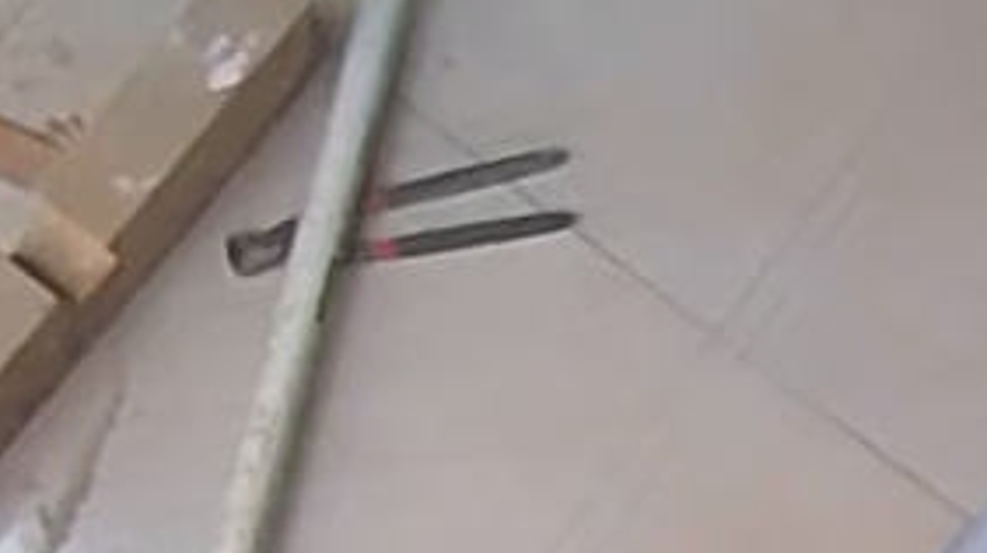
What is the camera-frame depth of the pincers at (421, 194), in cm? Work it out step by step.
Edge pixels: (227, 237), (559, 170)
True size across the line of sight ≈ 21.5 cm
Size in the image = √((559 − 227)² + (237 − 170)²) = 339 px
Focal length ≈ 2070 px
Distance = focal length × true size ÷ size in the image = 2070 × 21.5 ÷ 339 = 131.3 cm
